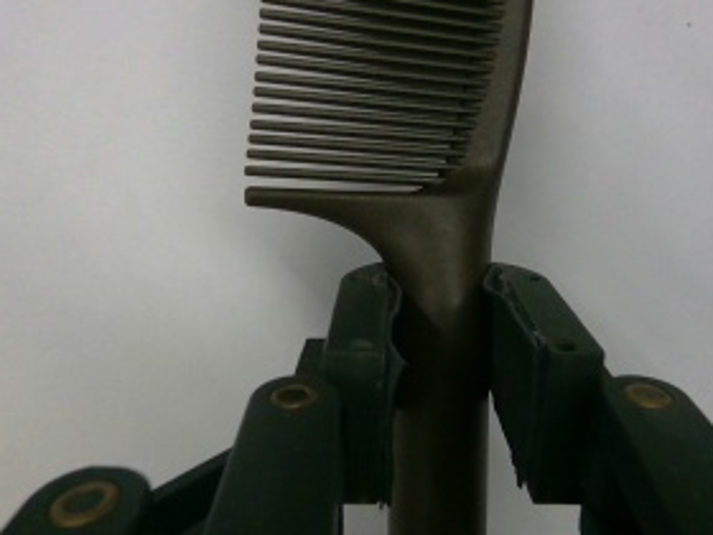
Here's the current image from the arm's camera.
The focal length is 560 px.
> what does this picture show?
a robot-style gripper holding a dark comb in front of a plain light background.
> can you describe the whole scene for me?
a dark comb is held upright by its handle between two black gripper fingers. its teeth point to the left, and the top of the comb is cut off by the edge of the photo. the background is a plain, pale grey surface.
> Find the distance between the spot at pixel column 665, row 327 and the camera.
It's about 132 millimeters away.
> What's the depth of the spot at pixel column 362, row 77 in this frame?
About 96 millimeters.
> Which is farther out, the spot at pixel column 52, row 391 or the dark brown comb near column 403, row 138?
It's the spot at pixel column 52, row 391.
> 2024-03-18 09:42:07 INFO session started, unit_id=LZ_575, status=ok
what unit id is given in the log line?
LZ_575
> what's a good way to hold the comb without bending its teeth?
grip it by the handle
